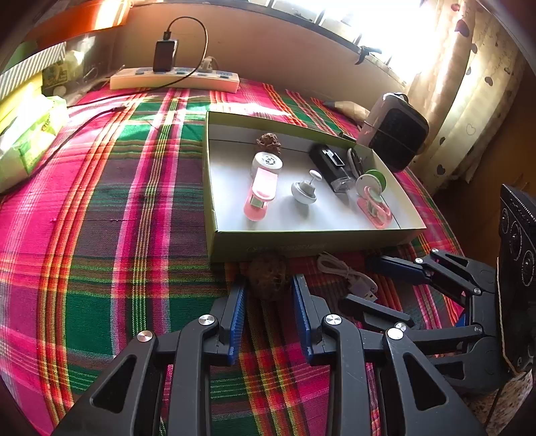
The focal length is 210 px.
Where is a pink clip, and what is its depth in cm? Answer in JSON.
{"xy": [261, 193], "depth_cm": 14.3}
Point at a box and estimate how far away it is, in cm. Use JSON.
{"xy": [233, 143], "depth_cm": 21.2}
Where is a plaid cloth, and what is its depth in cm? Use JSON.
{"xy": [103, 250], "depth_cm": 10.6}
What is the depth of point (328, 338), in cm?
7.2
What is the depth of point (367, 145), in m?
0.30
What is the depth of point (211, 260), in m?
0.12
